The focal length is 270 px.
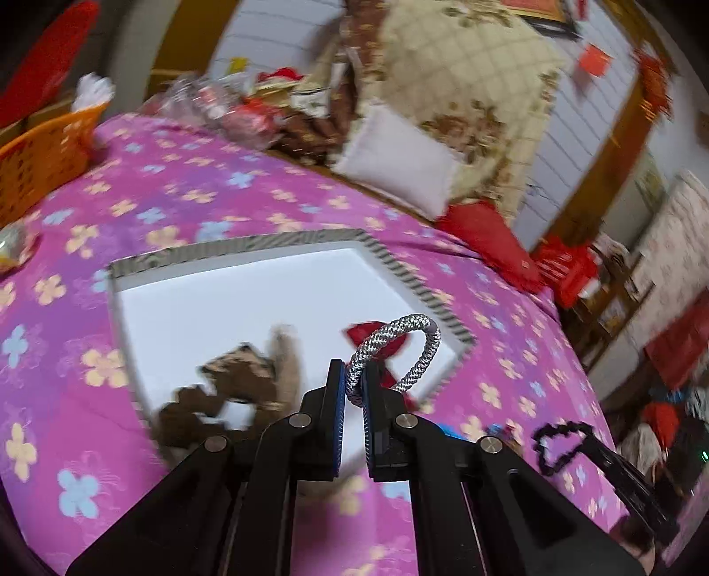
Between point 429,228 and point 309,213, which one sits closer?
point 309,213

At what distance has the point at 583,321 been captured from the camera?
925 mm

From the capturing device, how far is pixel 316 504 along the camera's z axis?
0.146 metres

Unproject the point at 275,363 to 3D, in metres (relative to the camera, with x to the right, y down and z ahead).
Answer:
(-0.055, 0.046, 0.182)

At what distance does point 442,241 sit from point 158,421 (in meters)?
0.579

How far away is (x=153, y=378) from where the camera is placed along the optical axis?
5.96 inches

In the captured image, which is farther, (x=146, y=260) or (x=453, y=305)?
(x=453, y=305)

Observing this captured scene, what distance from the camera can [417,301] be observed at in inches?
14.01

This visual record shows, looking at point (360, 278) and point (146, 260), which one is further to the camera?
point (360, 278)

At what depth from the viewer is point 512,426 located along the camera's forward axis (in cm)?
28.3

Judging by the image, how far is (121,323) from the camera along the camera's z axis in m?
0.159

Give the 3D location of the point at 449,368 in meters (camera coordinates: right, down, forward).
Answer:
(0.108, 0.080, 0.290)

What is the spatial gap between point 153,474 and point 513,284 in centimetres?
84.5

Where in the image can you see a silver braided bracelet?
(396,355)

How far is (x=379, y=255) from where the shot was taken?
0.381 metres

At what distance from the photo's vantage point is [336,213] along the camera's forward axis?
48.2cm

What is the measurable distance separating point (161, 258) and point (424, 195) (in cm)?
82.4

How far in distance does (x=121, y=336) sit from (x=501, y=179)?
117.4 cm

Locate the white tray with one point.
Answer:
(247, 301)
